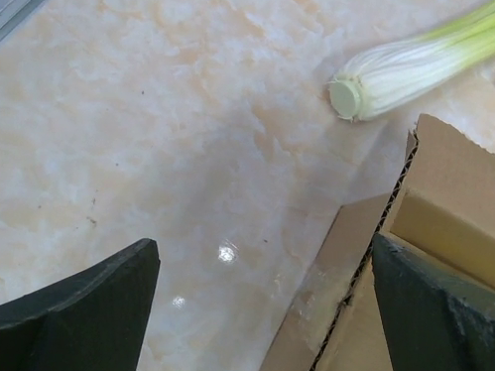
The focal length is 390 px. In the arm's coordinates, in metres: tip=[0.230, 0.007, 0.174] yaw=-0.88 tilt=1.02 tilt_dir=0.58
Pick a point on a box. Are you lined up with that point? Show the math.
Box: at (483, 215)
Where the gripper would land if lowered vertically: (227, 248)
Gap right in the picture ~ 0.149 m
Gap up in the picture ~ 0.019 m
Picture right, in the arm's axes = (cos(yaw), sin(yaw)) = (cos(-0.88), sin(-0.88)) = (0.637, -0.771)
Picture up, in the arm's axes = (-sin(yaw), cos(yaw)) = (0.771, 0.637)
Move = gap right * picture right + gap up * picture up = 0.149 * (0.637, -0.771) + 0.019 * (0.771, 0.637) = (0.110, -0.103) m
Target = tip + move = (0.230, 0.007) + (0.110, -0.103) = (0.340, -0.096) m
Distance to move = sqrt(0.110**2 + (-0.103)**2) = 0.151 m
Lined up (within 0.02 m)? 0.151 >= 0.02, so no
